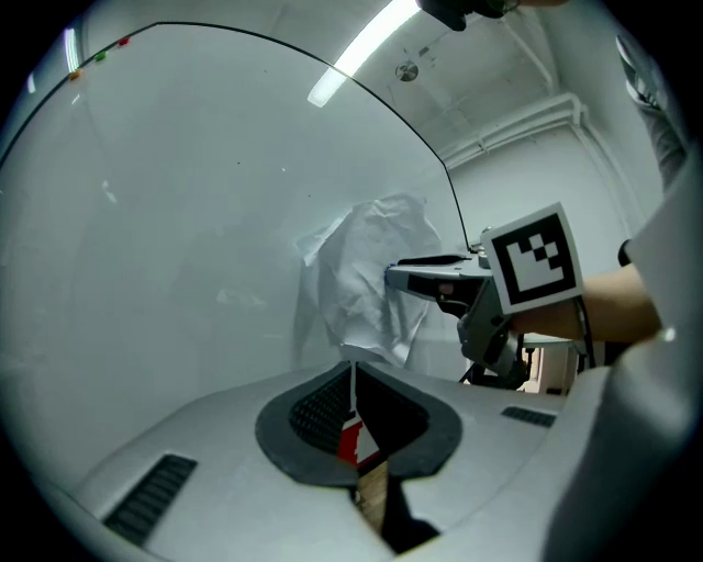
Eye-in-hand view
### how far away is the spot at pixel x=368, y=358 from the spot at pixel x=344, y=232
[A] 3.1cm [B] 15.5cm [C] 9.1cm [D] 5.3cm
[B] 15.5cm

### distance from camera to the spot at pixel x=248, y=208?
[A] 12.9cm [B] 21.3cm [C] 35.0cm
[A] 12.9cm

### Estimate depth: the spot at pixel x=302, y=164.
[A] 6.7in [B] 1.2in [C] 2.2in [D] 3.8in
[A] 6.7in

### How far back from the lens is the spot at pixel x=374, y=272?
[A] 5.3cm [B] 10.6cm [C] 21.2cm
[C] 21.2cm

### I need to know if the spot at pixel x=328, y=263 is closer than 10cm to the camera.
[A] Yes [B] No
[B] No

